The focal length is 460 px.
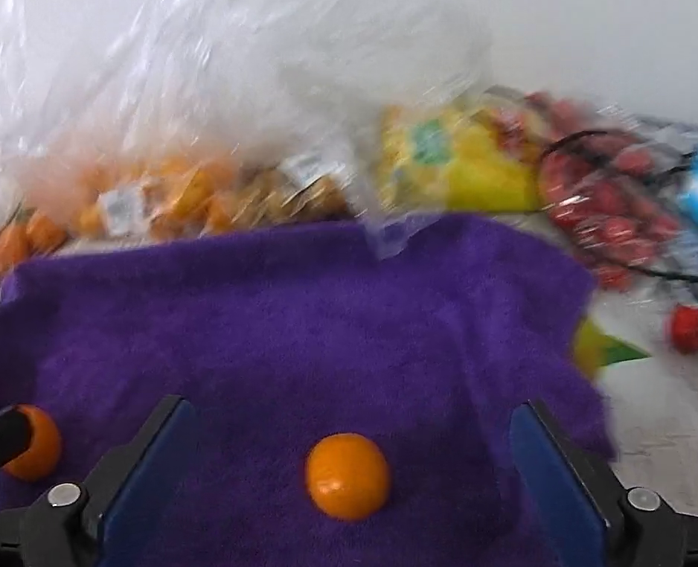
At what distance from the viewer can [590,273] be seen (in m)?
0.23

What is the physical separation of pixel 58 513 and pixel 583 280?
0.25m

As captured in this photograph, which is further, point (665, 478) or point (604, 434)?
point (665, 478)

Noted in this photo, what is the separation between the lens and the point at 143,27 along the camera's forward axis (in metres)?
0.20

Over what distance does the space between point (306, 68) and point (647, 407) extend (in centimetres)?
25.7

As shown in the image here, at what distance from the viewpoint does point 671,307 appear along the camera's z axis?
0.22 m

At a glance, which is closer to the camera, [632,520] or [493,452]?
[632,520]

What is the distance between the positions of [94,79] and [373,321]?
21.9cm

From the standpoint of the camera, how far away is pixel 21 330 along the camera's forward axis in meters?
0.26

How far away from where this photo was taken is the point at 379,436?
0.20 meters

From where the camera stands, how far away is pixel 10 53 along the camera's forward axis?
0.608 feet

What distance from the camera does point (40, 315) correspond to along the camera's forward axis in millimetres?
273

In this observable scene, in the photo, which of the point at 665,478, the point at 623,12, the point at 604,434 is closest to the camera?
the point at 604,434

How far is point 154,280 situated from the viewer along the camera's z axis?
0.28 m

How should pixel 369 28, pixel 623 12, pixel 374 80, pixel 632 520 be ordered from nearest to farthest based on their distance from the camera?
pixel 632 520, pixel 369 28, pixel 374 80, pixel 623 12

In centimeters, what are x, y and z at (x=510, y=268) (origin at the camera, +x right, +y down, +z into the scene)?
(8.2, -0.7, 22.1)

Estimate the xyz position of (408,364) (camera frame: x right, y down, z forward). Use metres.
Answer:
(0.030, 0.041, 0.226)

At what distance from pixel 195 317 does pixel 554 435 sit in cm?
23.1

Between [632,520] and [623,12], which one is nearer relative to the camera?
[632,520]

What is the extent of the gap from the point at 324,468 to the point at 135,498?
10.3cm

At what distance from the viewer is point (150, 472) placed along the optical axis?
82 mm

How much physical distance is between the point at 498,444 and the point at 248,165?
0.26 m

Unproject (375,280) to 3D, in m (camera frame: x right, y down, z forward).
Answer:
(0.015, -0.001, 0.267)
